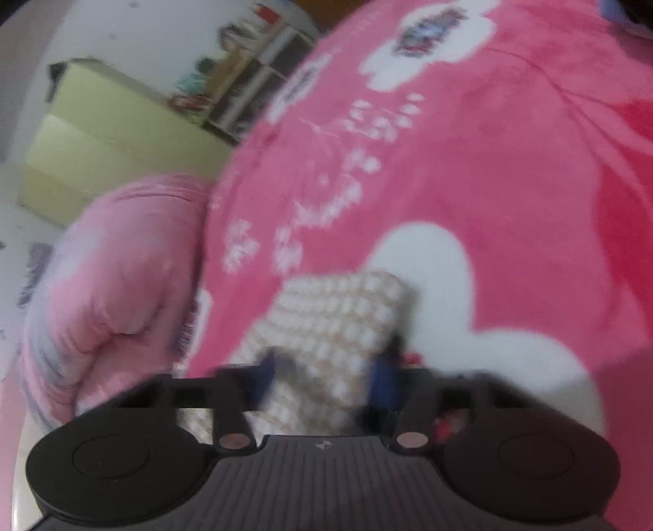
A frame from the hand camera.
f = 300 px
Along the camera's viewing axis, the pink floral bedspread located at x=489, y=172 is 14.1 cm out.
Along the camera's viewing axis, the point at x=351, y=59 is 40.8 cm out.
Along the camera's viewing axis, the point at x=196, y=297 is 47.3 cm out.
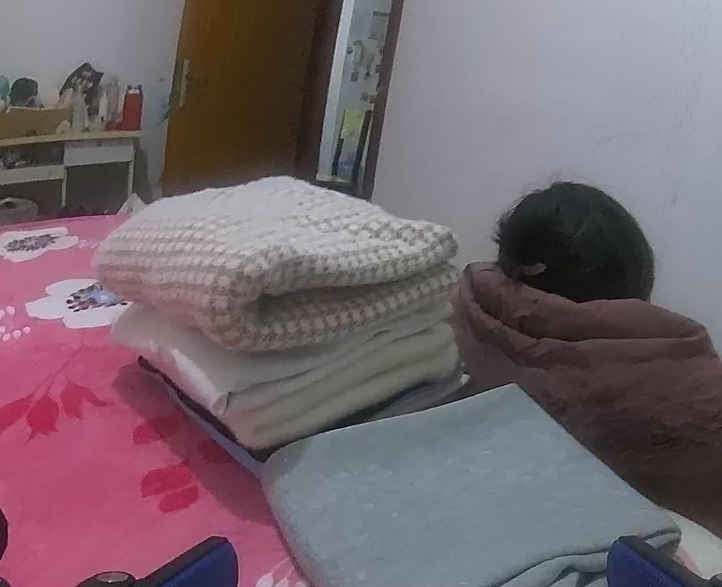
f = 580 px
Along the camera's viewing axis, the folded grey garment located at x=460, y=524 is 34.8 cm out.
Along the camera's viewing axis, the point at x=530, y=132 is 143.7 cm out.
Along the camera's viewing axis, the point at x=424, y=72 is 184.2 cm out.
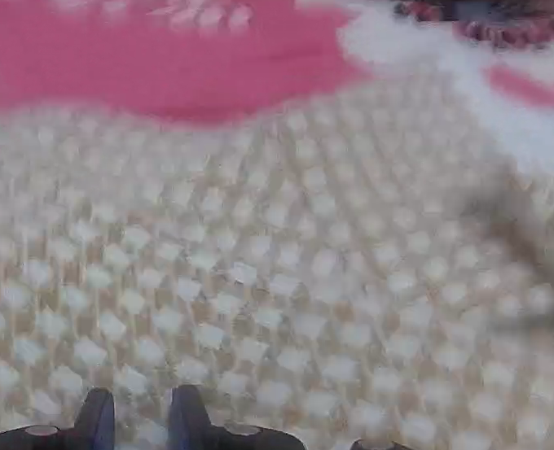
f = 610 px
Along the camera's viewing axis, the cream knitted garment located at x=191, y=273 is 17.5 cm out.
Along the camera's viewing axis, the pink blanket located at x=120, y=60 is 30.1 cm out.
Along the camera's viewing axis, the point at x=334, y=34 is 32.9 cm out.
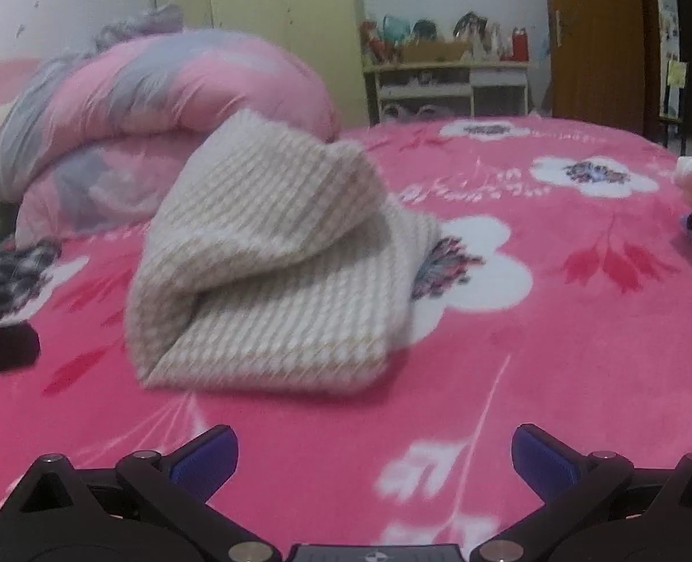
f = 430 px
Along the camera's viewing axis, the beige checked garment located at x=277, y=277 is 34.1 cm out.
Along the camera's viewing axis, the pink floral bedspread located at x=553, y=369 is 25.4 cm out.
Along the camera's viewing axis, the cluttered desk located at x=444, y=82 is 192.0 cm out.
